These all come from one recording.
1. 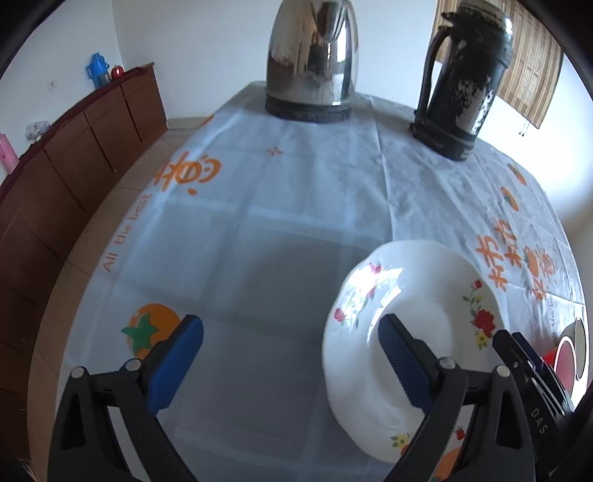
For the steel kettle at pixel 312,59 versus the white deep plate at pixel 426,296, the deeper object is the steel kettle.
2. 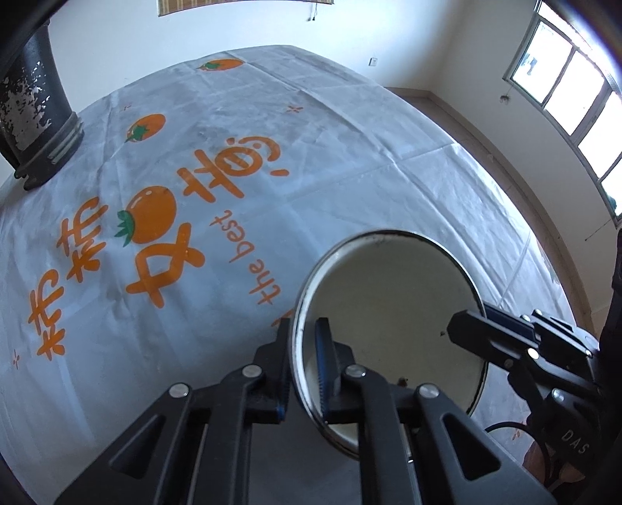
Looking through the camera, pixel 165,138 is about 19.1 cm away.
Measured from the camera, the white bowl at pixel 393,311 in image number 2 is 12.3 cm away.
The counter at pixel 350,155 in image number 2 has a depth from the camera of 20.4 cm.
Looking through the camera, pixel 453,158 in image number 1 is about 30.0 cm away.
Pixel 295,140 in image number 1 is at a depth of 28.8 cm.
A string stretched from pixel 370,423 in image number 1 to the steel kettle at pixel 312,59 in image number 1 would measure 42.3 cm.
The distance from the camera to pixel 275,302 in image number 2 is 13.8 cm.
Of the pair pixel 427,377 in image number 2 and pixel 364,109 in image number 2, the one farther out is pixel 364,109 in image number 2.
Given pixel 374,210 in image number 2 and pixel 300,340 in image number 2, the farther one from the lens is pixel 374,210 in image number 2.
